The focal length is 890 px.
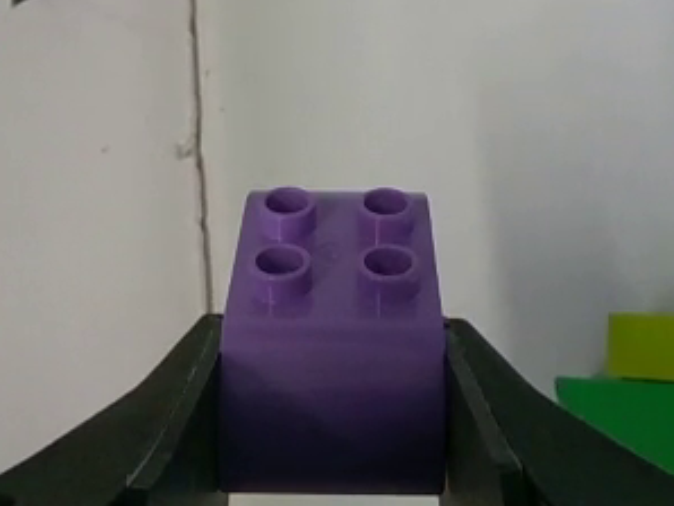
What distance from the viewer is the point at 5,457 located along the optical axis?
0.445m

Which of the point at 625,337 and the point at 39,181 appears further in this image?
the point at 39,181

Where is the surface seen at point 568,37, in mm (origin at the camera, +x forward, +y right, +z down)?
(321, 85, -79)

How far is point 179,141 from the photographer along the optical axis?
1.363ft

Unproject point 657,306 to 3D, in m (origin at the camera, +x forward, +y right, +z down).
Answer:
(0.290, 0.105, 0.017)

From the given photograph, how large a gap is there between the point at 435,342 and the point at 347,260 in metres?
0.022

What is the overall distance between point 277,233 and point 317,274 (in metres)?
0.011

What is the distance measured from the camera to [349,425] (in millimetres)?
122

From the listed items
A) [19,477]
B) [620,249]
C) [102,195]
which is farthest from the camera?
[102,195]

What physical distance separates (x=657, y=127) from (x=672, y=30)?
0.035 meters

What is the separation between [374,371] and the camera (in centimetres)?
12.3

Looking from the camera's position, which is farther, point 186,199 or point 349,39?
point 186,199

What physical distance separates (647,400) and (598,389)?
15mm

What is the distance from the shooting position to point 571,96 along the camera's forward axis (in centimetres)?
31.7

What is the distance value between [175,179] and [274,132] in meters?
0.056

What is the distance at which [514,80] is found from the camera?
1.085ft

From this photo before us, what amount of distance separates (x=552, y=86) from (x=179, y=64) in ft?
0.615

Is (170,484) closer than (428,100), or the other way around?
(170,484)

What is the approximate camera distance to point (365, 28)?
372 mm

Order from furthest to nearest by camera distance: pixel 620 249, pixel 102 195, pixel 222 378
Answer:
1. pixel 102 195
2. pixel 620 249
3. pixel 222 378

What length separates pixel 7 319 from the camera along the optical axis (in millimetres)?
461

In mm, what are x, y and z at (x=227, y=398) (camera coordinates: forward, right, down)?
(123, -15, 20)

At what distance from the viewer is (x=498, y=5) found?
1.111ft
